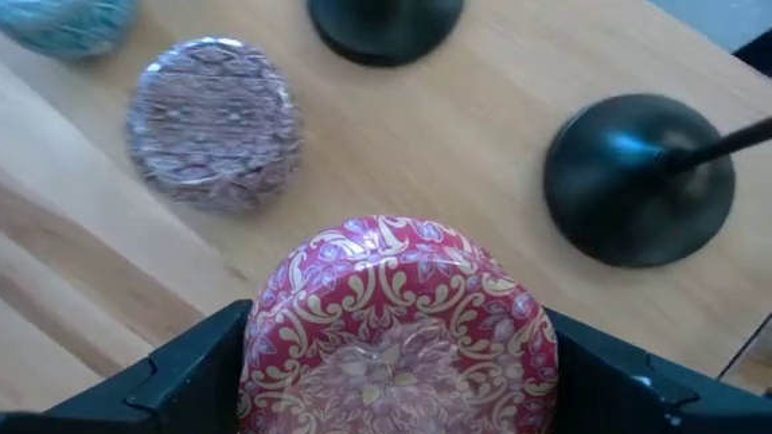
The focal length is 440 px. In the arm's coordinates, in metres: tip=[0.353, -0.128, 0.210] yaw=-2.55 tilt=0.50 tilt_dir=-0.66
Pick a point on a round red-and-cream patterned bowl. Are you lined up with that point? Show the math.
Round red-and-cream patterned bowl: pixel (398, 341)
Going straight down, the gripper lands at: (392, 316)
Offset right in the image ≈ 0.003 m
Offset up in the image ≈ -0.003 m
Image right, in the arm's axes = (cos(yaw), sin(yaw)) = (cos(-2.55), sin(-2.55)) = (-0.830, -0.558)
Image up, in the arm's axes = (-sin(yaw), cos(yaw)) = (0.558, -0.830)
Move = offset right · image right + offset up · image up = 0.003 · (-0.830, -0.558) + (-0.003) · (0.558, -0.830) = (-0.004, 0.001) m
New position = tip + move = (0.353, -0.128) + (-0.004, 0.001) = (0.349, -0.127) m
Distance to move = √((-0.004)² + 0.001²) = 0.004 m
Lined up (within 0.02 m)? 0.004 < 0.02, so yes
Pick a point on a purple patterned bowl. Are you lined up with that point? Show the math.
Purple patterned bowl: pixel (214, 121)
Going straight down, the gripper lands at: (392, 316)
Offset right in the image ≈ -0.062 m
Offset up in the image ≈ 0.063 m
Image right, in the arm's axes = (cos(yaw), sin(yaw)) = (cos(-2.55), sin(-2.55)) = (-0.830, -0.558)
Image up, in the arm's axes = (-sin(yaw), cos(yaw)) = (0.558, -0.830)
Move = offset right · image right + offset up · image up = -0.062 · (-0.830, -0.558) + 0.063 · (0.558, -0.830) = (0.087, -0.018) m
New position = tip + move = (0.353, -0.128) + (0.087, -0.018) = (0.440, -0.146) m
Distance to move = √(0.087² + (-0.018)²) = 0.089 m
Lined up (within 0.02 m)? 0.089 ≥ 0.02, so no
